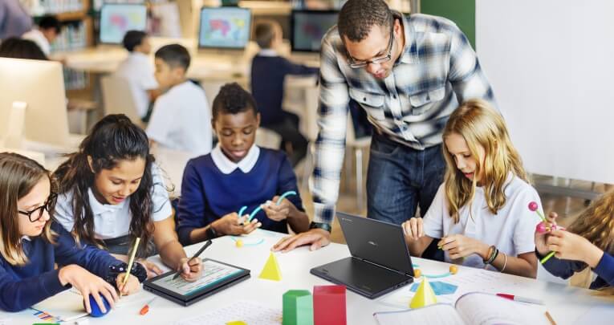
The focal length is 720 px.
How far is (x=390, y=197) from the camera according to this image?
8.07 ft

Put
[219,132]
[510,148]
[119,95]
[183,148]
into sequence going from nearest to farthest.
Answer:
[510,148], [219,132], [183,148], [119,95]

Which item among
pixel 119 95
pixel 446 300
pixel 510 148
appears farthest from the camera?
pixel 119 95

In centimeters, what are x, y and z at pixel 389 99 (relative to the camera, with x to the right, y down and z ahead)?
(26, -20, 229)

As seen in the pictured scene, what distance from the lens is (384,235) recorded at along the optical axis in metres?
1.79

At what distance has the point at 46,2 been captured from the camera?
6734 millimetres

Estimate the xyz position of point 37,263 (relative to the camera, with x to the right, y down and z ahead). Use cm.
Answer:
(-70, 26, 187)

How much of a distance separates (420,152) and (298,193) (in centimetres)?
50

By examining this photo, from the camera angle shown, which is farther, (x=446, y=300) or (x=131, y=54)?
(x=131, y=54)

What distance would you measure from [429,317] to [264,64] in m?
3.73

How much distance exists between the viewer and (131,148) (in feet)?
6.73

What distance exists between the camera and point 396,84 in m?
2.26

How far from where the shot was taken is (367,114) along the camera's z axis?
2.41 meters

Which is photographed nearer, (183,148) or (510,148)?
(510,148)

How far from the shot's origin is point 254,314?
1.64 metres

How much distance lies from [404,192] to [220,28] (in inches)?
146

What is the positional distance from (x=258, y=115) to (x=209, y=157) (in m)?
0.25

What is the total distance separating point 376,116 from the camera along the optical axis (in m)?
2.35

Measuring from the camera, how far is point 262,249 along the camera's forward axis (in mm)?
2109

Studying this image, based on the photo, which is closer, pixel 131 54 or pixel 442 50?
pixel 442 50

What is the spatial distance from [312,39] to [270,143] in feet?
4.76

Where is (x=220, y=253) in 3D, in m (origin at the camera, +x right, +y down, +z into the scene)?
(-0.25, 0.27, 2.09)

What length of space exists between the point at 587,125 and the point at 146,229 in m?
1.54
